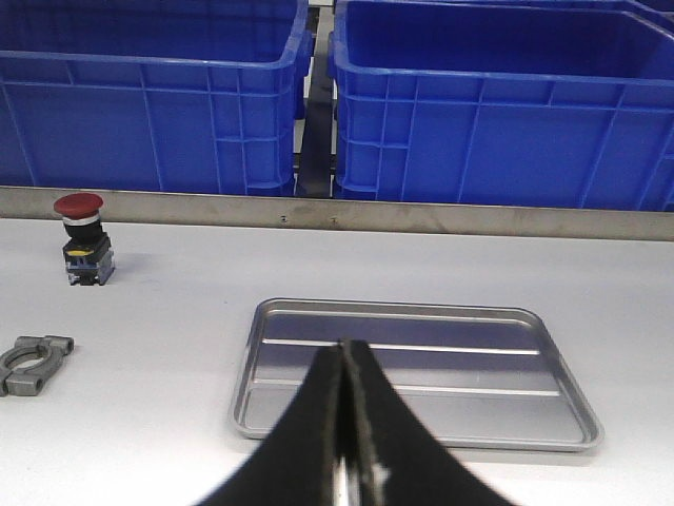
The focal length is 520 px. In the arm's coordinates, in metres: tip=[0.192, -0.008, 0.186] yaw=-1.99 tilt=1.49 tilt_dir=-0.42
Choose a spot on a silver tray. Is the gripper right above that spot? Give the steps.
Silver tray: pixel (482, 374)
Going straight down, the gripper lands: below the image
Error right in the image ≈ 0.106 m
Error up in the image ≈ 0.212 m
Image right, in the arm's axes = (cos(yaw), sin(yaw)) = (cos(-1.99), sin(-1.99)) = (-0.407, -0.913)
Image up, in the arm's axes = (-sin(yaw), cos(yaw)) = (0.913, -0.407)
Move = error right × image right + error up × image up = 0.106 × (-0.407, -0.913) + 0.212 × (0.913, -0.407) = (0.150, -0.183) m
New position = tip + move = (0.192, -0.008) + (0.150, -0.183) = (0.342, -0.191) m
Distance to move = √(0.150² + (-0.183)²) = 0.237 m
Lined up (within 0.02 m)? 0.237 ≥ 0.02, so no
